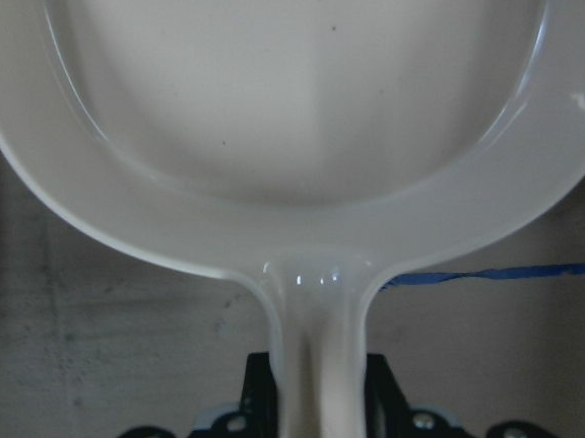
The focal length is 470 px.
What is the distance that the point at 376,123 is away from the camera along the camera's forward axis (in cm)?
19.2

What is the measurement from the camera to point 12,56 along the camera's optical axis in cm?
16.6

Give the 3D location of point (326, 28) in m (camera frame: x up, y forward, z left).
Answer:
(0.076, 0.187, -0.013)

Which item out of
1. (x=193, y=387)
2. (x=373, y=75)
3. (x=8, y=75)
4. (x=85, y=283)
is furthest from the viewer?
(x=193, y=387)

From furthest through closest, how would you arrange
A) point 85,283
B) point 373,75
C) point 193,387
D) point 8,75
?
point 193,387, point 85,283, point 373,75, point 8,75

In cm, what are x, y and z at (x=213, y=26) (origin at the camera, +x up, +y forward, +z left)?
(7.6, 18.5, 3.1)

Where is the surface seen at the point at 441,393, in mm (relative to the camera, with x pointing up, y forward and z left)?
(-153, 416, -130)

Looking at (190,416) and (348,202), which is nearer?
(348,202)

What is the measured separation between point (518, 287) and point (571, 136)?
0.26 meters

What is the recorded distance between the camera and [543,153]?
17.4 centimetres

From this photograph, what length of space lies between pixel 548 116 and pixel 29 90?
7.60 inches

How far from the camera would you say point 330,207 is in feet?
0.64

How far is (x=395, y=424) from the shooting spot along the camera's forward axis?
0.12 m

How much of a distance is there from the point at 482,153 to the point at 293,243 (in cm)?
8.5

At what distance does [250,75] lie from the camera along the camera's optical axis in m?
0.19

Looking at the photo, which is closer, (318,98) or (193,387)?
(318,98)

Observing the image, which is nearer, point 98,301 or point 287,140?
point 287,140

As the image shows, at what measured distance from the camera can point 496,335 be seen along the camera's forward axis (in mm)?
408

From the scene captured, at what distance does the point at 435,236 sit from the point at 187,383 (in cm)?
30.3

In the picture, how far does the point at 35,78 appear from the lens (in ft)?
0.57

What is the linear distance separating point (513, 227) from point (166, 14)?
152 millimetres

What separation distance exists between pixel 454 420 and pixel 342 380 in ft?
1.10

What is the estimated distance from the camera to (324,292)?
14.6 centimetres
